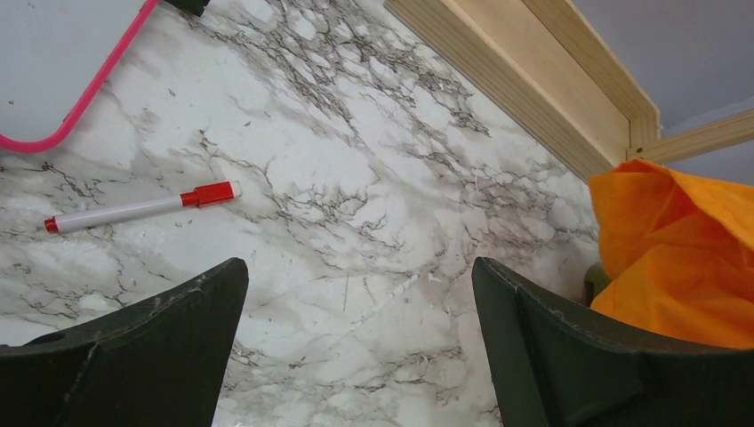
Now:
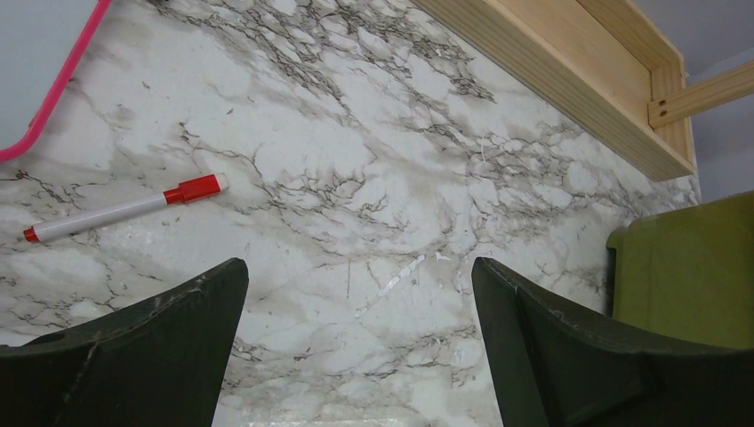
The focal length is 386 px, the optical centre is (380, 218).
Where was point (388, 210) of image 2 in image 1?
[386, 229]
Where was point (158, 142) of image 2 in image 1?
[178, 147]
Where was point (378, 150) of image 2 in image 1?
[381, 172]
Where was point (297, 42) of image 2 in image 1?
[314, 65]
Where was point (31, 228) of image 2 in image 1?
[52, 218]
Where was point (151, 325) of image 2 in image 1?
on the gripper
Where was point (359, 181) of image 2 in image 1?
[362, 199]
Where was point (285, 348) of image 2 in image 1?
[282, 355]
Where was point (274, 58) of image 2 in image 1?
[291, 78]
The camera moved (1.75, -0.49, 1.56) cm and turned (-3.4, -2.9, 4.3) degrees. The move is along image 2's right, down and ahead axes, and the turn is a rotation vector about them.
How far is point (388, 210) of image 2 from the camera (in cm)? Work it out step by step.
Same point in image 1: (386, 229)
Lens distortion: small
Corrected for the turn = (386, 229) rotated by (3.4, 2.9, -4.3) degrees = (406, 205)
Shift in x = 406 - 388 = 18 px
Pixels from centre = 406 - 380 = 26 px
Depth = (focal length * move right - pixels from centre * move ahead) / shift = (386 * 1.75 - 26 * 1.56) / 18 = (675.5 - 40.56) / 18 = 634.94 / 18 = 35.3 cm
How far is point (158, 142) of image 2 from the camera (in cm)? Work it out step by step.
Same point in image 1: (178, 147)
Lens distortion: small
Corrected for the turn = (178, 147) rotated by (3.4, 2.9, -4.3) degrees = (195, 140)
Shift in x = 195 - 158 = 37 px
Pixels from centre = 195 - 380 = -185 px
Depth = (focal length * move right - pixels from centre * move ahead) / shift = (386 * 1.75 - (-185) * 1.56) / 37 = (675.5 - (-288.6)) / 37 = 964.1 / 37 = 26.1 cm
